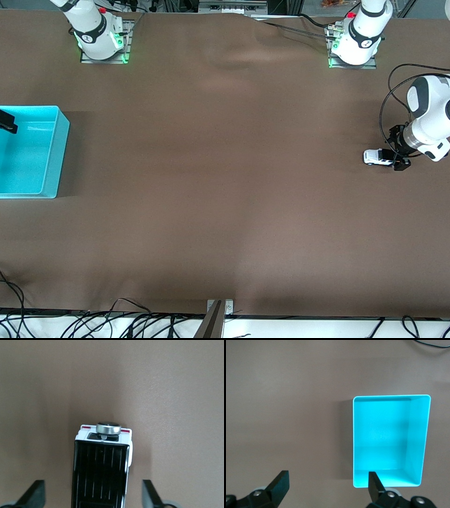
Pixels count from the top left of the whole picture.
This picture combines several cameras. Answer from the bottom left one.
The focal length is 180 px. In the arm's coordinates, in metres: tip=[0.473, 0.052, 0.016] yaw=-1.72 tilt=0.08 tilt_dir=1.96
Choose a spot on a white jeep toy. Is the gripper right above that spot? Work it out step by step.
White jeep toy: at (100, 482)
Spot straight below the gripper: (93, 484)
Gap right in the picture ≈ 0.010 m
Gap up in the picture ≈ 0.017 m
Picture right, in the arm's axes = (cos(yaw), sin(yaw)) = (cos(-1.72), sin(-1.72)) = (-0.149, -0.989)
Picture up, in the arm's axes = (-sin(yaw), cos(yaw)) = (0.989, -0.149)
Move = gap right × picture right + gap up × picture up = 0.010 × (-0.149, -0.989) + 0.017 × (0.989, -0.149) = (0.015, -0.012) m
Goal = tip + move = (0.473, 0.052) + (0.015, -0.012) = (0.488, 0.040) m
Distance to move = √(0.015² + (-0.012)²) = 0.019 m
Lined up (within 0.02 m)? 0.019 < 0.02, so yes
